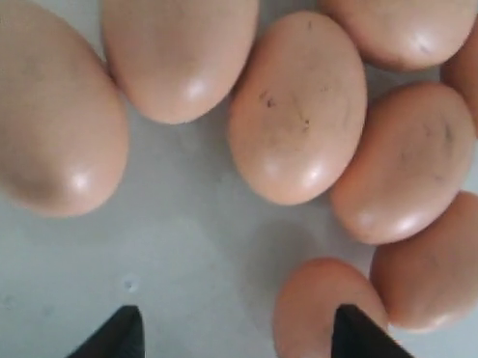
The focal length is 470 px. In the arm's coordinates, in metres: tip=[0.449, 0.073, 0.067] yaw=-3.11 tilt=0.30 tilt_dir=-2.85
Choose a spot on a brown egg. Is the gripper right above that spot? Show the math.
Brown egg: pixel (297, 111)
Spot straight below the gripper: (190, 246)
Gap right in the image ~ 0.023 m
Gap up in the image ~ 0.054 m
Image right, in the arm's axes = (cos(yaw), sin(yaw)) = (cos(-3.11), sin(-3.11)) = (-1.000, -0.032)
Image up, in the arm's axes = (-sin(yaw), cos(yaw)) = (0.032, -1.000)
Move = gap right * image right + gap up * image up = 0.023 * (-1.000, -0.032) + 0.054 * (0.032, -1.000) = (-0.021, -0.055) m
Goal = tip + move = (0.449, 0.073) + (-0.021, -0.055) = (0.428, 0.018) m
Distance to move = sqrt((-0.021)**2 + (-0.055)**2) = 0.059 m
Lined up (within 0.02 m)? 0.059 >= 0.02, so no
